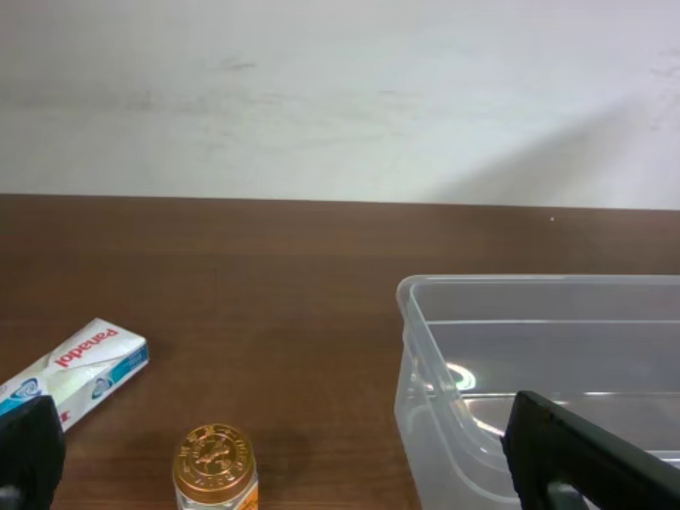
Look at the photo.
- The gripper tips — how far from the container at (619, 344) in centimeters?
- 31.7 cm
- Tell me how much farther the gripper must advance to line up with the toothpaste box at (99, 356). In centimeters, please.
- 18.1 cm
- Lining up with the small jar — what's the left/right and up/down move for the gripper in centimeters?
- left 3.3 cm, down 11.7 cm
- If the hand keeps moving straight where it points, how far until the fingertips are level with the small jar in centimeters?
- 7.6 cm
- How far do the fingertips need to slide left or right to match up with the toothpaste box in centimeters?
- left 13.0 cm
